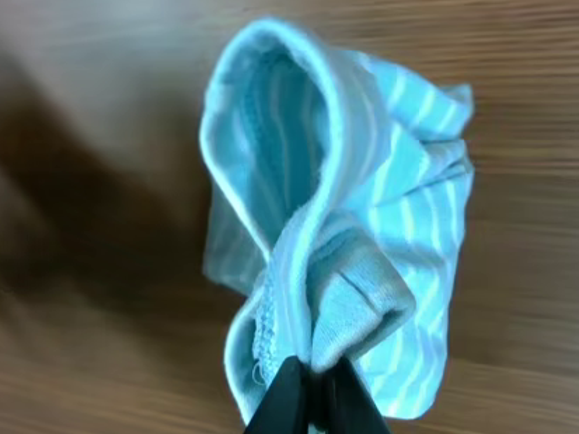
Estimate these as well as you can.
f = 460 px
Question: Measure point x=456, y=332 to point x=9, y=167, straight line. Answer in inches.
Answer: 9.6 inches

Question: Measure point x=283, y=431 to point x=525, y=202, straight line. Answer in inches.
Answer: 5.5 inches

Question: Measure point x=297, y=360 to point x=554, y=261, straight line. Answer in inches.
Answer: 5.0 inches

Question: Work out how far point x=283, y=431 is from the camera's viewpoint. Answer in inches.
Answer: 2.5 inches

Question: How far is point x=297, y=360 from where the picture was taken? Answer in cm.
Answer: 8.9 centimetres

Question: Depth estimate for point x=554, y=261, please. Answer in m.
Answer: 0.167 metres

